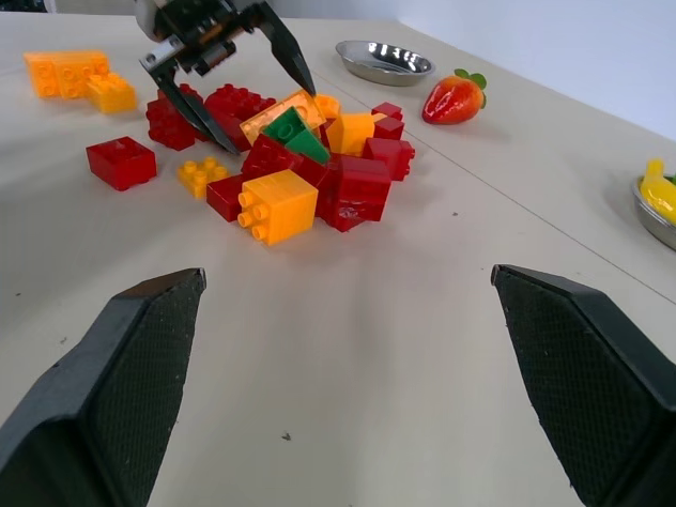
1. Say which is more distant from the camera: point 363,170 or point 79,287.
Point 363,170
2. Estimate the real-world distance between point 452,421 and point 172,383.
~5.8 in
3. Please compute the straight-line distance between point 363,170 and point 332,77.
~12.8 in
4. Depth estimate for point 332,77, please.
~21.3 in
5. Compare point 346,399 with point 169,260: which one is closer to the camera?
Point 346,399
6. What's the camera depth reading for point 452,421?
~7.5 in
